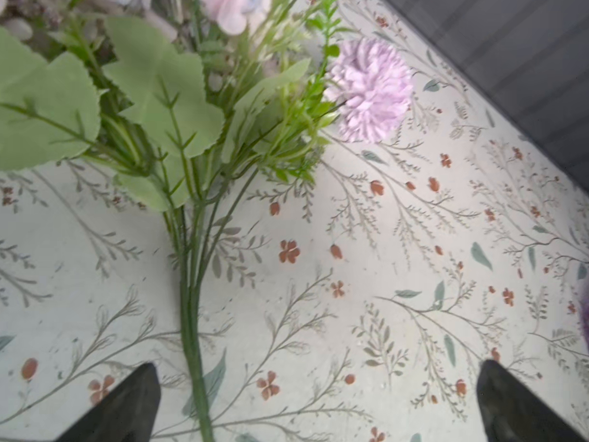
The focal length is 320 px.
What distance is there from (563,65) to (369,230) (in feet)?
1.17

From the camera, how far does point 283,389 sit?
20.9cm

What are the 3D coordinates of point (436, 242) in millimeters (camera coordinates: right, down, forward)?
(133, 18, 297)

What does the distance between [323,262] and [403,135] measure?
0.536 feet

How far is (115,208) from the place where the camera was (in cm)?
20.1

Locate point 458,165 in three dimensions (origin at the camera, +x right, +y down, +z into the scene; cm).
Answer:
(18.3, -5.8, 34.4)

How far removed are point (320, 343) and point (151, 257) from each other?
12.0cm

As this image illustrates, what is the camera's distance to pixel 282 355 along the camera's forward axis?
215 mm

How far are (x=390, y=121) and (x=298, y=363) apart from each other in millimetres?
159

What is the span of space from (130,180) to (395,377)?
0.701 feet

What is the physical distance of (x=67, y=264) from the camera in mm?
184

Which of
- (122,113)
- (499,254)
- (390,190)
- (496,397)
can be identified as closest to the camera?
(496,397)

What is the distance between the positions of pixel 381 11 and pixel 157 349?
39.9 centimetres

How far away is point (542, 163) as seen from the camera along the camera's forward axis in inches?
16.51

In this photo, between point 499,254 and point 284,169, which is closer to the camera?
point 284,169

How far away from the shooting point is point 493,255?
324 millimetres

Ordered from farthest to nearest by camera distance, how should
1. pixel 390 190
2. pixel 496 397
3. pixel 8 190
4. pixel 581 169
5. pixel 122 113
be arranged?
pixel 581 169
pixel 390 190
pixel 8 190
pixel 122 113
pixel 496 397

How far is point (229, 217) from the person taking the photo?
0.741ft

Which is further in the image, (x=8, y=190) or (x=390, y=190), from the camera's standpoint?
(x=390, y=190)

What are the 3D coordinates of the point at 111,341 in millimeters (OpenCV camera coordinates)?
(-95, 58, 183)

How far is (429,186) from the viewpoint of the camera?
1.035 ft

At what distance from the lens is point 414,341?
0.26 meters

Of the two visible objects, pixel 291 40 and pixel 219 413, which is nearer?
pixel 291 40
